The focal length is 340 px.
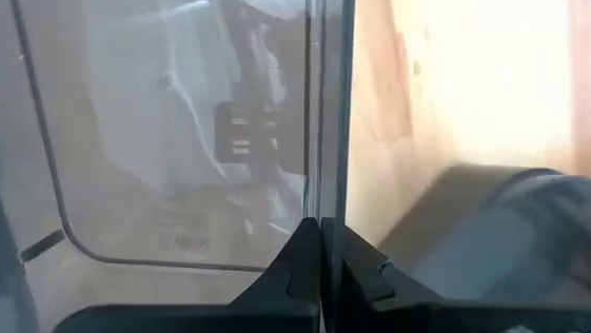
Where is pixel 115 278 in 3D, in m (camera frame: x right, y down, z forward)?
(-0.149, 0.093, 0.277)

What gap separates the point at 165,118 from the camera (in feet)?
0.852

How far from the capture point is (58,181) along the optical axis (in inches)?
10.62

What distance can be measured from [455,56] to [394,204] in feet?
0.366

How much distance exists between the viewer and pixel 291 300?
5.8 cm

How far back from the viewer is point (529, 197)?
244 millimetres

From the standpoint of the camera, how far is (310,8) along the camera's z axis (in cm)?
23.6

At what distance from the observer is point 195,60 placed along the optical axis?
25.0cm

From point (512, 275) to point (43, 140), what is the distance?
1.236ft

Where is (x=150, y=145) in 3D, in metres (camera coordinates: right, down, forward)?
(-0.113, -0.016, 0.263)

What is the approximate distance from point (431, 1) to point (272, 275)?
0.232m

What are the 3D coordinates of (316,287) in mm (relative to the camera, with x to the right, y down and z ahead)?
(4, 23, 64)

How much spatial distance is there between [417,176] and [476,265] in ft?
0.260

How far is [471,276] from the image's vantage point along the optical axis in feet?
0.824

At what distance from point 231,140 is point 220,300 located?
0.129 m

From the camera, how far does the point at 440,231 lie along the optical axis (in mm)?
246

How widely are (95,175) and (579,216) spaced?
365 millimetres

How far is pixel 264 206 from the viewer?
263 mm
